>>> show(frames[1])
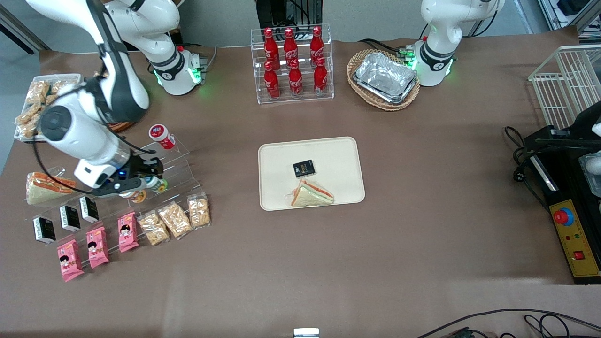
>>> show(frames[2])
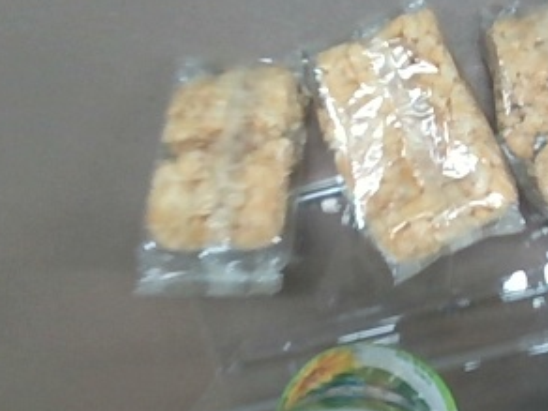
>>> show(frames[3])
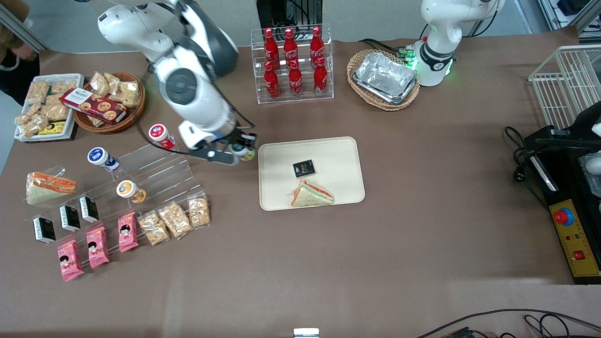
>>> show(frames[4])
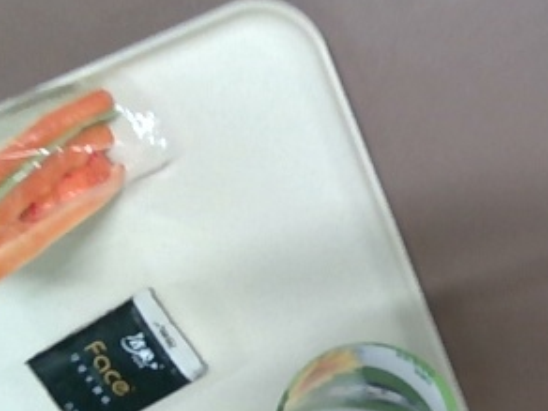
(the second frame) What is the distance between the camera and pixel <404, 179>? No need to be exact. roughly 32 cm
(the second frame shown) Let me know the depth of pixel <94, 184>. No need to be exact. roughly 39 cm
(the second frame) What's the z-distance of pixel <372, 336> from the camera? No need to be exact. roughly 37 cm
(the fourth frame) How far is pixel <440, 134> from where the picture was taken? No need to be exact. roughly 36 cm
